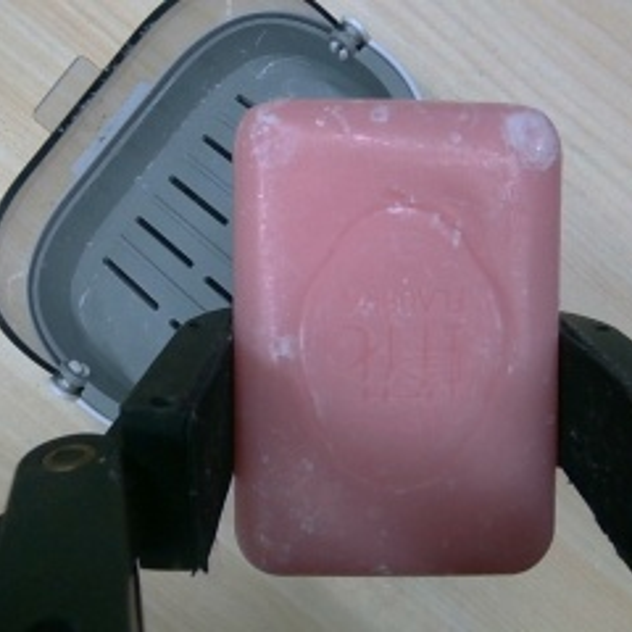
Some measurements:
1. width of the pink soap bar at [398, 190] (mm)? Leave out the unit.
48
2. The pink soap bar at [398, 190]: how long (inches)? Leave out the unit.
2.7
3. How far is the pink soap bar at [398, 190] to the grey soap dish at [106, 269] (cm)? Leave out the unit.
13.1
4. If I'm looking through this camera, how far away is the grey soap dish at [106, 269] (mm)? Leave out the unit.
183
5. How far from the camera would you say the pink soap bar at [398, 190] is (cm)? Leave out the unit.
8.2
